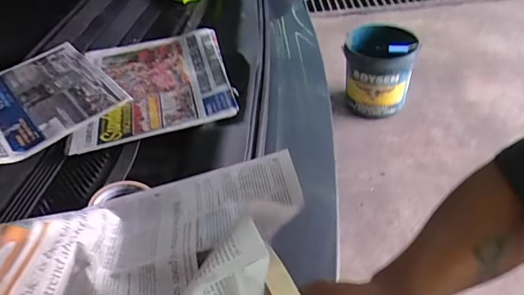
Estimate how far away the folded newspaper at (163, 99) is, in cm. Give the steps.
Opposite edges: (66, 150), (239, 108)
True span ≈ 32.6 cm
Span in pixels = √((239 − 66)² + (150 − 108)²) = 178 px
Focal length ≈ 430 px
Distance from the camera = focal length × true span / span in pixels = 430 × 32.6 / 178 = 78.8 cm
